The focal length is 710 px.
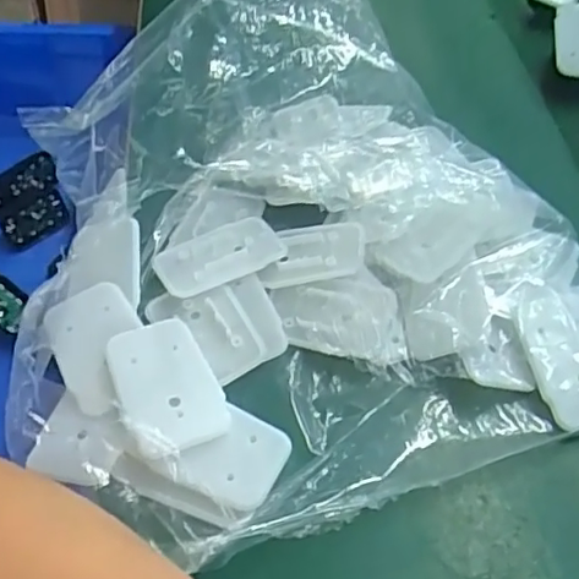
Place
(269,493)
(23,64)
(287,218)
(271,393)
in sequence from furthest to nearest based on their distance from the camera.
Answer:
(23,64), (287,218), (271,393), (269,493)

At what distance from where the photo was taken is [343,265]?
0.377m

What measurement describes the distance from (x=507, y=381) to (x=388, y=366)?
57 millimetres

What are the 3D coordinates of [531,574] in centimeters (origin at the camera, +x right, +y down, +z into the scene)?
(10.2, 12.0, 29.5)

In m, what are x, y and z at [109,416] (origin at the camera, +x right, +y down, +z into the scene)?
(-0.083, 0.059, 0.330)

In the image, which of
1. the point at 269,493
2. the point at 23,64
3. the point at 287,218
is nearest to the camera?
the point at 269,493

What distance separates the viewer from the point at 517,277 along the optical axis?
13.71 inches

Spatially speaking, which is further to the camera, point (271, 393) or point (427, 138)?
point (427, 138)

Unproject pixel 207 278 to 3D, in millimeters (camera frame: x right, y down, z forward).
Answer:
(-44, -6, 377)

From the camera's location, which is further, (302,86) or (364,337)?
(302,86)

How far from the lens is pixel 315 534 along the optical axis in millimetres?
293

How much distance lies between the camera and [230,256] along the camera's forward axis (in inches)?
15.12

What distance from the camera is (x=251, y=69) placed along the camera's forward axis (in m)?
0.407

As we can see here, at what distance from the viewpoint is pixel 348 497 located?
30.9 centimetres

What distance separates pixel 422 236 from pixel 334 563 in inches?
6.83

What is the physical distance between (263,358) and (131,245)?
0.094 metres

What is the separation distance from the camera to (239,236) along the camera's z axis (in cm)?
39.5

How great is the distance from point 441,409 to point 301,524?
0.092 m

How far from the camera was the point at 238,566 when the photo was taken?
0.292 meters

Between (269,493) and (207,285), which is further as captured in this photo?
(207,285)

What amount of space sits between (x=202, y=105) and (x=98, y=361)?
0.497ft

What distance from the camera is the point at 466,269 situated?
1.169 ft

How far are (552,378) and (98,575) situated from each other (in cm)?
21.3
